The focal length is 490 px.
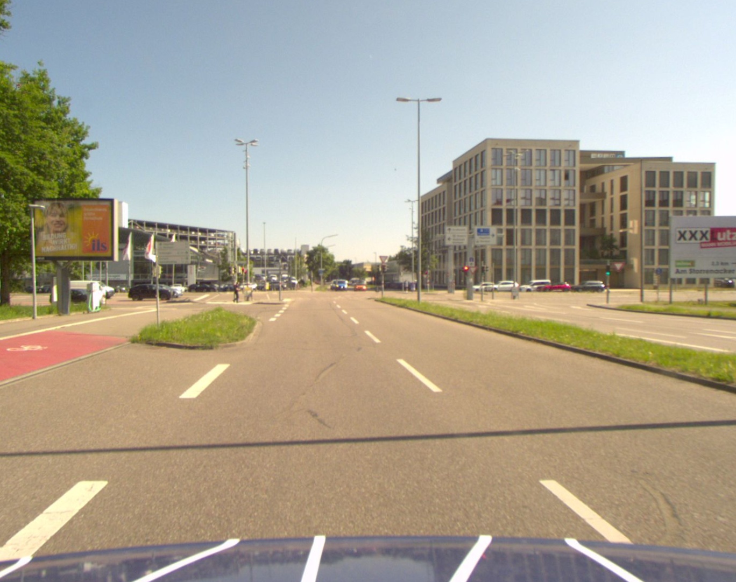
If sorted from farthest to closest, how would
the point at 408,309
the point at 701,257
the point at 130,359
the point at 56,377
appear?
1. the point at 701,257
2. the point at 408,309
3. the point at 130,359
4. the point at 56,377

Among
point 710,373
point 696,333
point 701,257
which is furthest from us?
point 701,257

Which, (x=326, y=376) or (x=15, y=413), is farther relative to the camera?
(x=326, y=376)

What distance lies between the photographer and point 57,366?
10.0 meters

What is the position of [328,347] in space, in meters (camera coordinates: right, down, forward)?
(-1.12, 1.50, 12.96)

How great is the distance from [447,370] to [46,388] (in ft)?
23.3

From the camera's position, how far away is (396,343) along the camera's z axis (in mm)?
13462

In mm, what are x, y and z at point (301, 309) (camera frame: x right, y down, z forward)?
(-4305, 1125, 29877)

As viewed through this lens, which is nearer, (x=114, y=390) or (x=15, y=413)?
(x=15, y=413)

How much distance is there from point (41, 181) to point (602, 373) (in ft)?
80.2

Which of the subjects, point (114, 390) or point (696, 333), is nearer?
point (114, 390)

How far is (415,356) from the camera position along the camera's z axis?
1115cm

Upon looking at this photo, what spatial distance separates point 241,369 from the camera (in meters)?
9.73

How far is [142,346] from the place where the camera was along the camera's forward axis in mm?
13475

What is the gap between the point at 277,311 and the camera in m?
27.6

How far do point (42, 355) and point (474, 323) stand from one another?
1296 centimetres

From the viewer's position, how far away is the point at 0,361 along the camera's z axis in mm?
10290

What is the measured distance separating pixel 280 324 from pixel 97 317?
28.8 feet

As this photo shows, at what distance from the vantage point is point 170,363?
10545 millimetres

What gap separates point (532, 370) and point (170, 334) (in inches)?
399

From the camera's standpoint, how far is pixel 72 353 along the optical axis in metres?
11.7

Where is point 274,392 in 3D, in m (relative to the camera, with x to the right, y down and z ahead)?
(-1.52, 1.61, 7.61)

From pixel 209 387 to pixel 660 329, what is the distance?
56.1 feet
